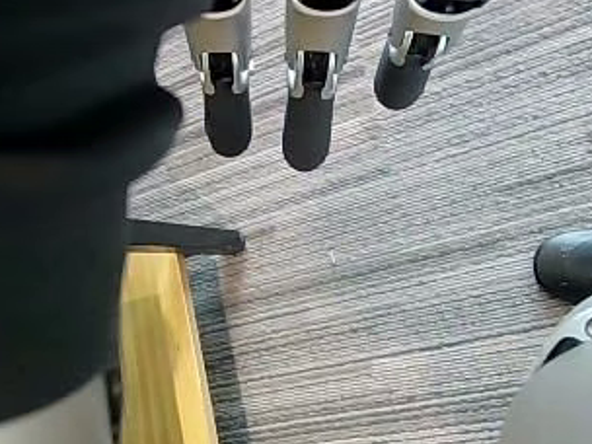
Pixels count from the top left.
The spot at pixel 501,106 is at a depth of 0.559 m.
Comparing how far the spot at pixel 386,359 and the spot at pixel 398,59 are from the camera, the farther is the spot at pixel 386,359.
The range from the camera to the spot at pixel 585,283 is 0.523 m.
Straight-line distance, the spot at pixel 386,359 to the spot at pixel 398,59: 0.475 m.
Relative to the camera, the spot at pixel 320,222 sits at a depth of 0.628 m.
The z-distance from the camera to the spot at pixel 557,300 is 0.543 m.
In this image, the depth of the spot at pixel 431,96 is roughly 0.584 m.
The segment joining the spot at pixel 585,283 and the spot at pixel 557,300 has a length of 0.030 m.
